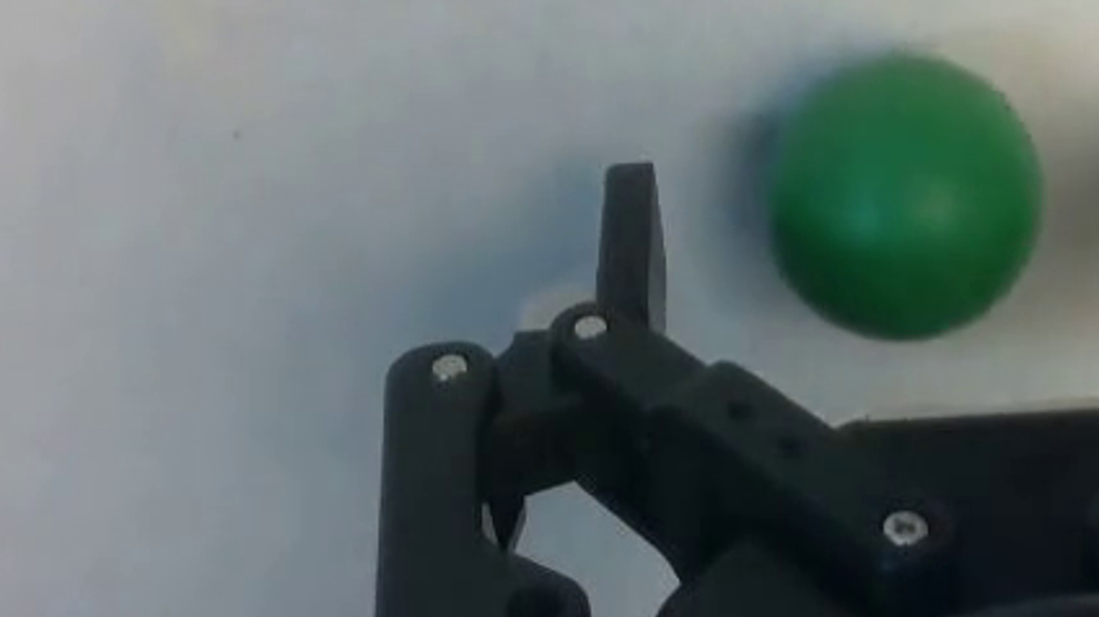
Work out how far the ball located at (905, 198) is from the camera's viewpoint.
About 224 mm

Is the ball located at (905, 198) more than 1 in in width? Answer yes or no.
Yes

